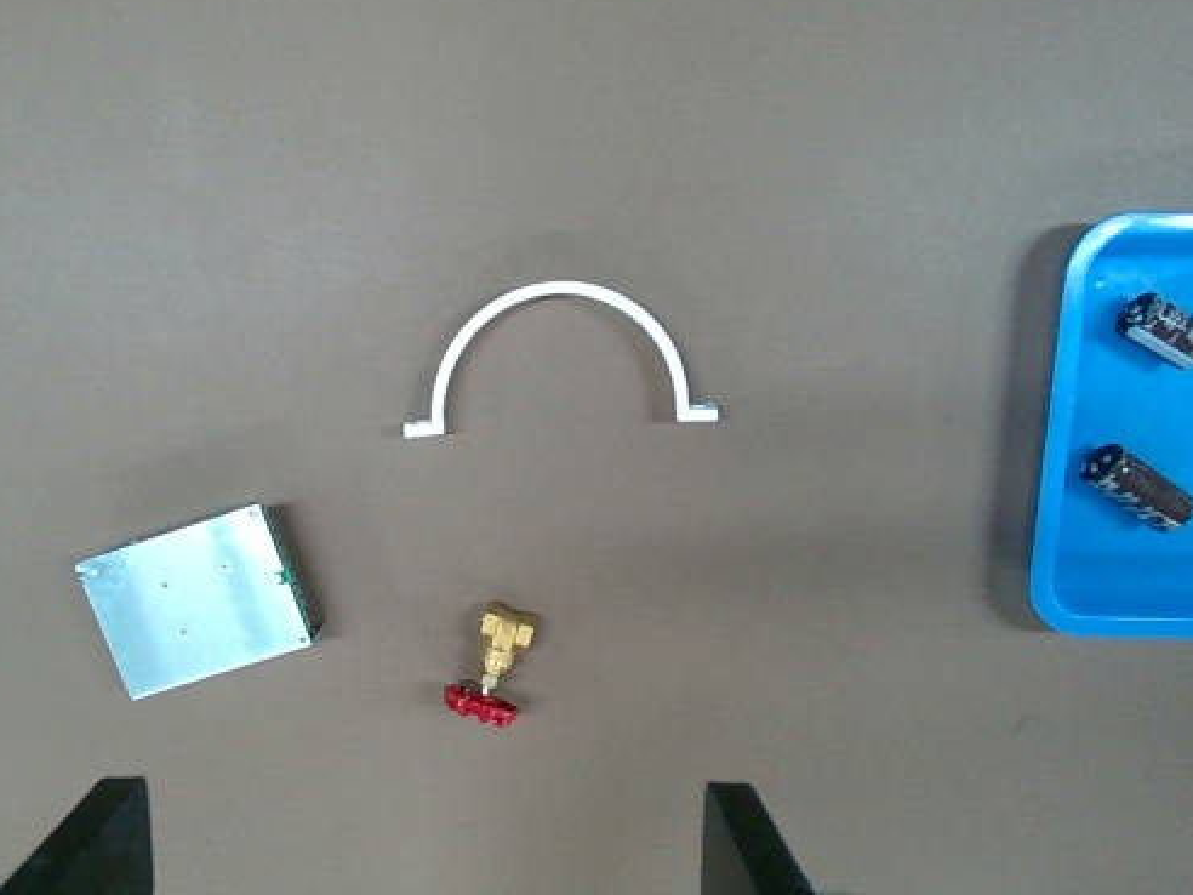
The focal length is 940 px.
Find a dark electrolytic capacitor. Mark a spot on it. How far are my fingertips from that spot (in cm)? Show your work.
Where the fingertips would meet: at (426, 833), depth ≈ 16.4 cm
Dark electrolytic capacitor: at (1111, 469), depth ≈ 58.2 cm
Ahead = object depth − fingertip depth = 58.2 − 16.4 = 41.8 cm
Right of the fingertips ≈ 40.1 cm
Down from the fingertips ≈ -6.8 cm
Total distance = √(ahead² + right² + down²) = √(41.8² + 40.1² + (-6.8)²) = 58.3 cm
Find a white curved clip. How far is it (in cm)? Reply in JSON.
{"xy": [689, 413], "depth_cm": 58.6}
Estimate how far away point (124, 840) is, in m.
0.142
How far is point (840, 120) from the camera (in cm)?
57.8
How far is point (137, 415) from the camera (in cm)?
62.4
